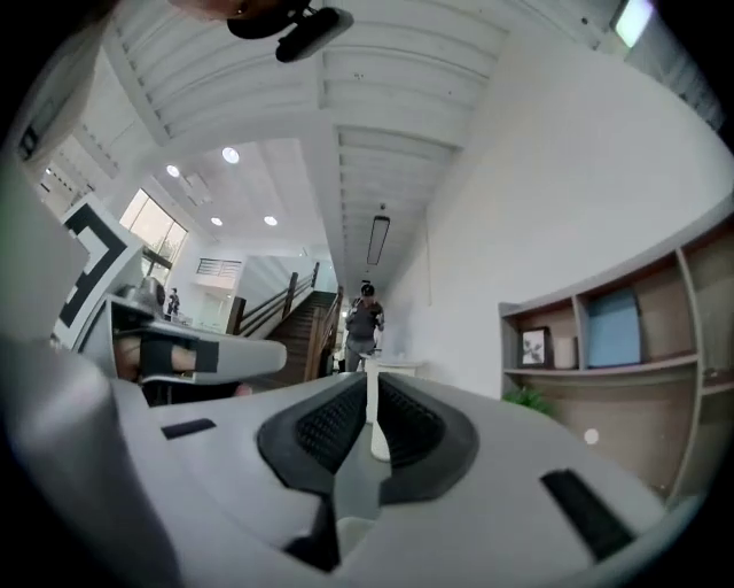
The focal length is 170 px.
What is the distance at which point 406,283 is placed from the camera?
2.671m

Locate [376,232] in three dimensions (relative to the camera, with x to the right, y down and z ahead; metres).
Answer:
(0.048, -0.707, 2.096)

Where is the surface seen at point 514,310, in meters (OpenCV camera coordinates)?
(0.529, 0.080, 0.540)

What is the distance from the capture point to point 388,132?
122.4cm

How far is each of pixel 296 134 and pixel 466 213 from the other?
4.931 feet

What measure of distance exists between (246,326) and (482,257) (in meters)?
3.346

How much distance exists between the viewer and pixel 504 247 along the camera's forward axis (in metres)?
0.759

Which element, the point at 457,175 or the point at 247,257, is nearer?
the point at 457,175

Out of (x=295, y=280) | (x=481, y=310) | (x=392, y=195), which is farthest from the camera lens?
(x=295, y=280)

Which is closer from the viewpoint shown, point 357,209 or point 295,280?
point 357,209

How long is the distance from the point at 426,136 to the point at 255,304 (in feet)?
11.518

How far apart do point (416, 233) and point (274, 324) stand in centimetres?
361.1

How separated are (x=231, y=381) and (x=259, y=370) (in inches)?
0.75

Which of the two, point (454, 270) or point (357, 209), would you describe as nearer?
point (454, 270)

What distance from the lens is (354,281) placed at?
4.520 meters

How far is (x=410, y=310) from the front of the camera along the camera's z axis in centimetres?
232.8

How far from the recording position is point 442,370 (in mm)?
1237

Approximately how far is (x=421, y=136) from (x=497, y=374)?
166.9 cm

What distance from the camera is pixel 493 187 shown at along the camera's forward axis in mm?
819

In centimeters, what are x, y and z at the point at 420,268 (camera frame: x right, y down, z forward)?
(59.4, -26.5, 211.5)

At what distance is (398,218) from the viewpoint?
2294 millimetres

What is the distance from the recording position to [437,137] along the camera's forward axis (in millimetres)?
1054

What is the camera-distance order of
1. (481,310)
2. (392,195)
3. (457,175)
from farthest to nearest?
(392,195) → (457,175) → (481,310)
